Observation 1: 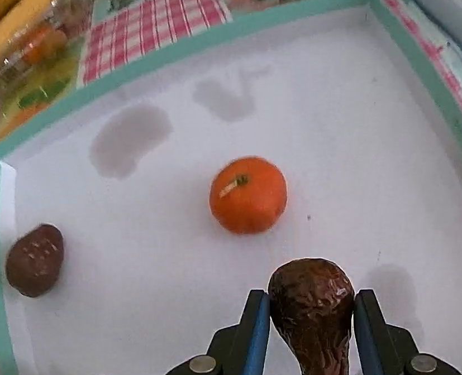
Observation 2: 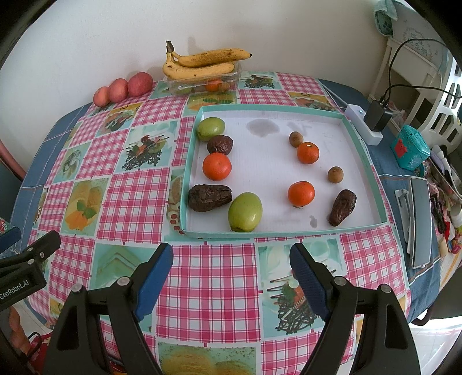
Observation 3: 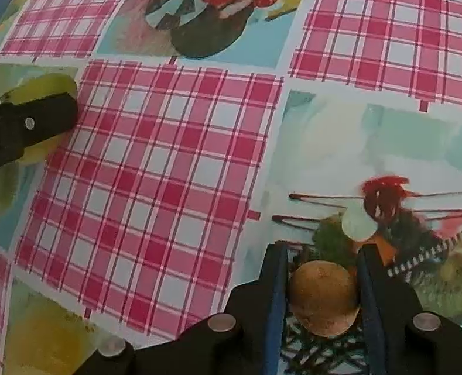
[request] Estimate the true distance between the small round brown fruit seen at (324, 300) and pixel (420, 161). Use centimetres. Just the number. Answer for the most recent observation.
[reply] 6.9
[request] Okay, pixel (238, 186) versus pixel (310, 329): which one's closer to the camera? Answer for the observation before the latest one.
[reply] pixel (310, 329)
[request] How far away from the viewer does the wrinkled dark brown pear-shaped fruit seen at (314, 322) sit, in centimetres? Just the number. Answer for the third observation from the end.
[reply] 10.3
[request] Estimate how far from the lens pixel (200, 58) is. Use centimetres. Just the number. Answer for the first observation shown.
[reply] 20.7
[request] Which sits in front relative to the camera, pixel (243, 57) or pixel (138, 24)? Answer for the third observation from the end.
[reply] pixel (243, 57)
